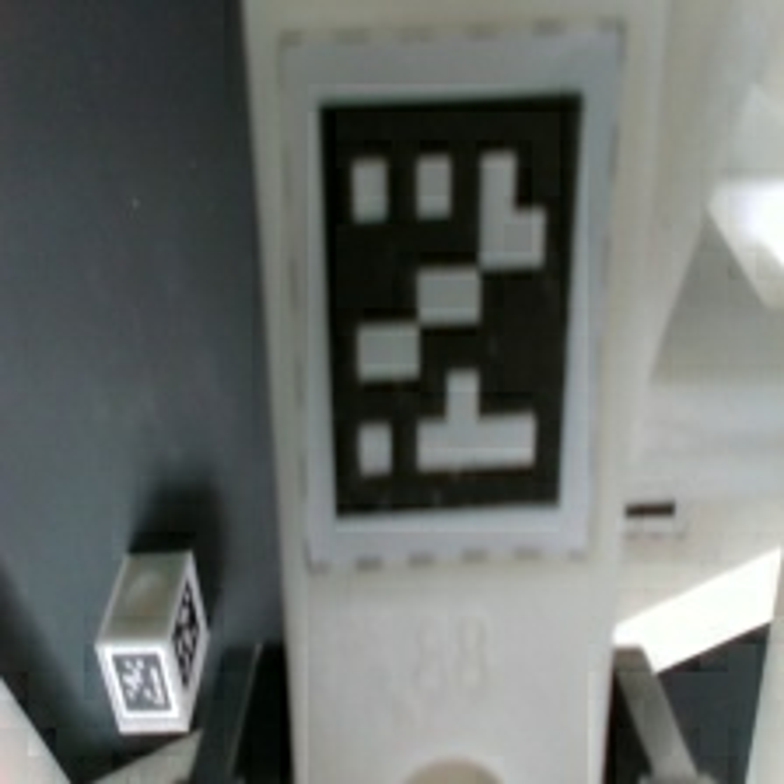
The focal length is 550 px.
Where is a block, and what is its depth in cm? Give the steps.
Location: (152, 645)
Edge pixels: (96, 644), (204, 644)
Apparent size = 204 - 96 = 108 px
Physical size ≈ 4.4 cm
Depth = focal length × physical size / apparent size = 550 × 4.4 / 108 = 22.4 cm
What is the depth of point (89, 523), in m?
0.24
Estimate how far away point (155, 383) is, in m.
0.22
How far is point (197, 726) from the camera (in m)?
0.28
